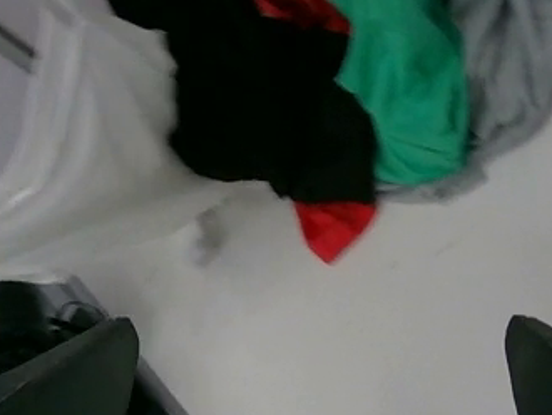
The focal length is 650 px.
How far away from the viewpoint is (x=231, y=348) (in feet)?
1.87

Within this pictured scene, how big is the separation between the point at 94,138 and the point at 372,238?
22.7cm

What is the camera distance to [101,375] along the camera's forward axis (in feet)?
0.43

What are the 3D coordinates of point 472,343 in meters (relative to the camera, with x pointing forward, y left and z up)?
(0.427, -0.133, -0.092)

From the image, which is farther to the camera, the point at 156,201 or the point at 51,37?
the point at 156,201

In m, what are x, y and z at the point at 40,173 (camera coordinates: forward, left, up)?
(0.420, 0.146, 0.021)

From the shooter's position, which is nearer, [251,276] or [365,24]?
[365,24]

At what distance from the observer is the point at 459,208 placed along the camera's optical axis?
0.49 metres

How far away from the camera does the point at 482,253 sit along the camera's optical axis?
456mm

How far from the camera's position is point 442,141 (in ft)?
1.50

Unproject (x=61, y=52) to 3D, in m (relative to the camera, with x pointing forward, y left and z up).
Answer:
(0.411, 0.129, 0.093)

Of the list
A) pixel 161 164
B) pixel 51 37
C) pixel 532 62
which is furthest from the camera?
pixel 161 164

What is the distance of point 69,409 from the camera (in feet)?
0.37

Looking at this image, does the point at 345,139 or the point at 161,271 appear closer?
the point at 345,139

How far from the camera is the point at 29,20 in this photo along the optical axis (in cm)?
80.6

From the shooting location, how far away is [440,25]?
1.649ft

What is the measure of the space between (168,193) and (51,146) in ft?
0.45

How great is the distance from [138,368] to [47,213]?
0.25m

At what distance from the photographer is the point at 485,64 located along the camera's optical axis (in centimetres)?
48.6

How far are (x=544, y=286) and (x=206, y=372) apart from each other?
0.30 meters

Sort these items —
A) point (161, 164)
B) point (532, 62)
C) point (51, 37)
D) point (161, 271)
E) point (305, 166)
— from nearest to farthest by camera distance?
point (51, 37), point (532, 62), point (161, 164), point (305, 166), point (161, 271)

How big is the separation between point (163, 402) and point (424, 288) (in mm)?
269

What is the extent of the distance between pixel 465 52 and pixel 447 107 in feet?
0.19
